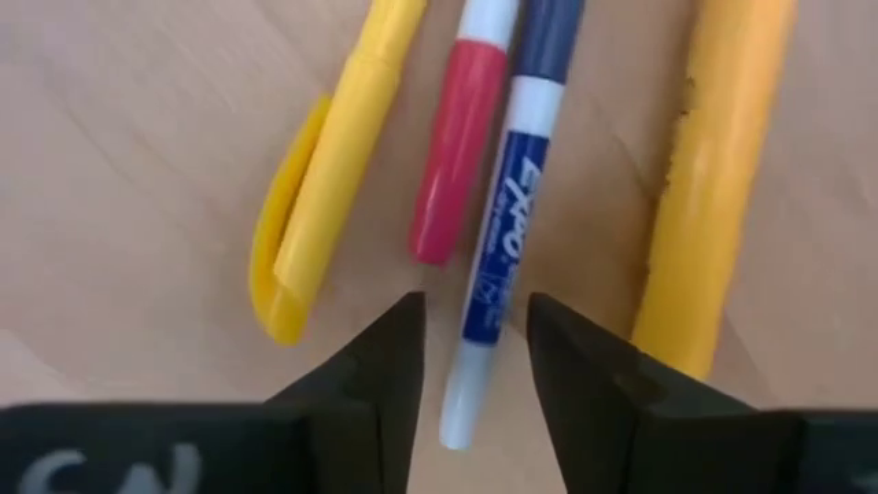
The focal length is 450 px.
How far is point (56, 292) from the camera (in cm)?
10.2
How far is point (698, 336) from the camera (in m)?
0.101
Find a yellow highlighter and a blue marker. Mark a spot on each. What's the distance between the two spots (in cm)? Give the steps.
Yellow highlighter: pixel (316, 184), depth ≈ 9.3 cm
Blue marker: pixel (471, 384), depth ≈ 10.6 cm
Gap in the image plane ≈ 5.7 cm
Depth gap = 10.6 - 9.3 = 1.3 cm
Total distance = √(gap in the image plane² + depth gap²) = √(5.7² + 1.3²) = 5.8 cm
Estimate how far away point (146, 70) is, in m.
0.093
